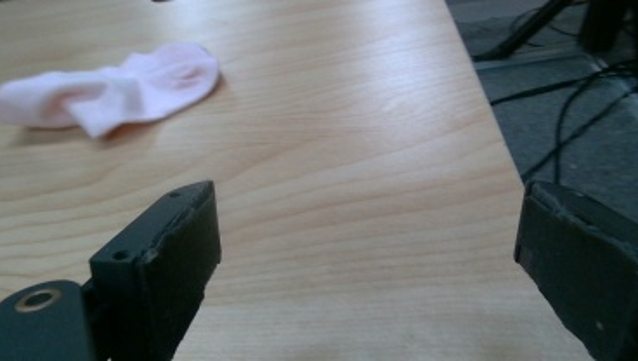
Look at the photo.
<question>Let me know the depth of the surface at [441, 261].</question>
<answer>Approx. 13 cm</answer>
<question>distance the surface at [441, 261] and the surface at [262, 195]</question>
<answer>Approx. 8 cm</answer>
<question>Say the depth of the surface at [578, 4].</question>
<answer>Approx. 124 cm</answer>
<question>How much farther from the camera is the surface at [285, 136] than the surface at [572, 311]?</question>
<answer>Approx. 13 cm</answer>
